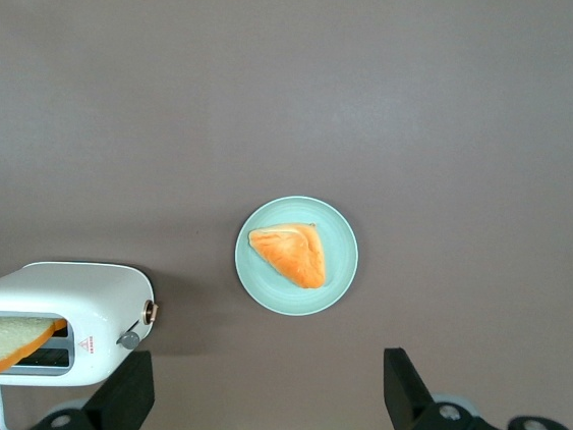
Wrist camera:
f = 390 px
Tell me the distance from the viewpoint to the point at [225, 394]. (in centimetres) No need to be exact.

Roughly 70cm from the viewpoint.

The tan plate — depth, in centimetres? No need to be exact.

This photo doesn't show any tan plate.

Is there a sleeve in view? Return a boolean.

False

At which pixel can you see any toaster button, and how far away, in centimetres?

[127, 340], 53cm

